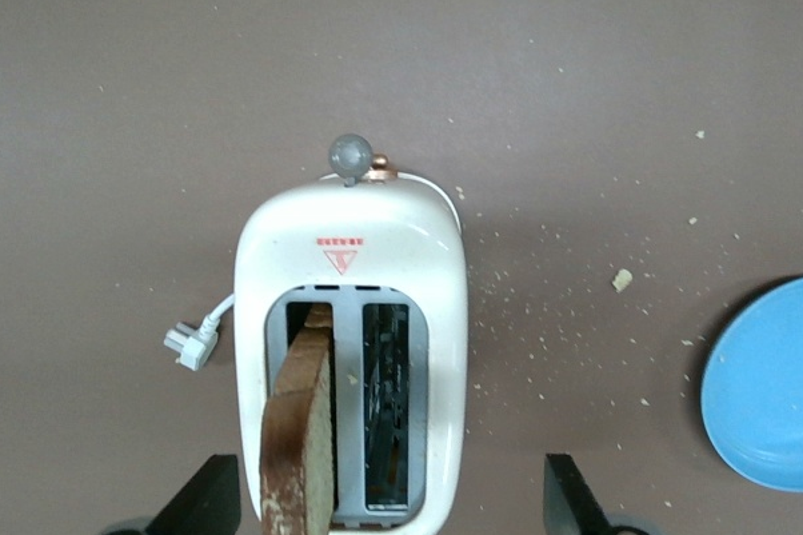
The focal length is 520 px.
**To bring the toaster over to the grey knob, does the robot need to move it down or up in the image? Format: JSON**
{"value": "up"}

**Is the gripper's fingertip position past the toaster after moving 10in forward? Format: JSON**
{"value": true}

**Which way should the gripper move sideways to get away from the grey knob, left or right? Format: JSON**
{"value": "right"}

**Which lateral direction in the image, right or left, should the toaster be shifted to align with the gripper? Format: JSON**
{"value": "right"}

